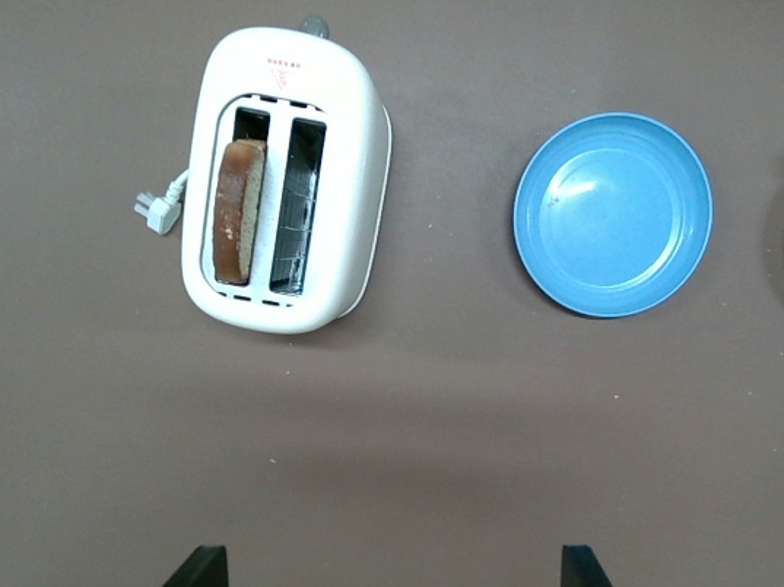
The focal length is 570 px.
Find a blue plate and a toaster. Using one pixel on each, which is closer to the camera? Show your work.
Blue plate: at (613, 202), depth ≈ 57.2 cm
Toaster: at (286, 97), depth ≈ 40.7 cm
Depths: 40.7 < 57.2
Closer: toaster
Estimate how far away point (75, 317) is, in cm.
59.4
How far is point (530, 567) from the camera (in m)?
0.65
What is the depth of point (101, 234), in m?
0.58
